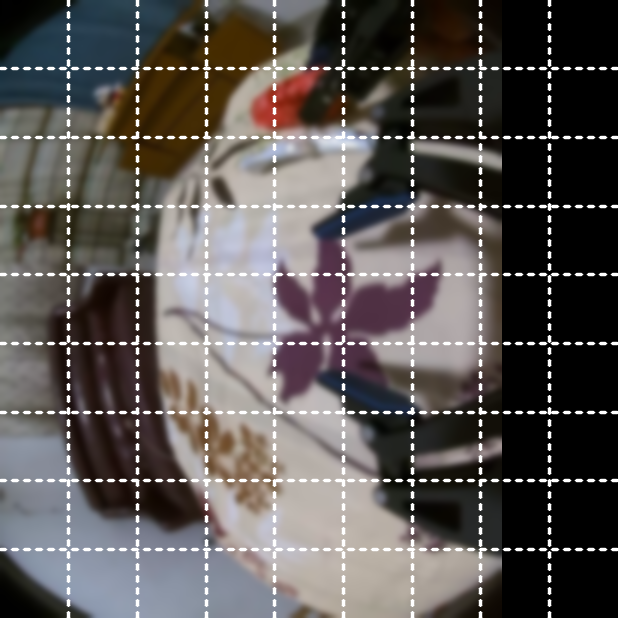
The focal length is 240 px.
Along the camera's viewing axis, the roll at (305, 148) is 14.7 cm out.
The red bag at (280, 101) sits 13.4 cm from the camera.
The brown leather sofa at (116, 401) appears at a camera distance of 146.8 cm.
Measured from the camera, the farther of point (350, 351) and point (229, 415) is point (229, 415).
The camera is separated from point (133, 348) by 136.6 cm.
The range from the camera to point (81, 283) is 178.1 cm.
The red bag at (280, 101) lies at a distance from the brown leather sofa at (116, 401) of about 195.6 cm.
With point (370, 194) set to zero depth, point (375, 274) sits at 5.6 cm.
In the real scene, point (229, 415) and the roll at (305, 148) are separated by 25.6 cm, point to point.
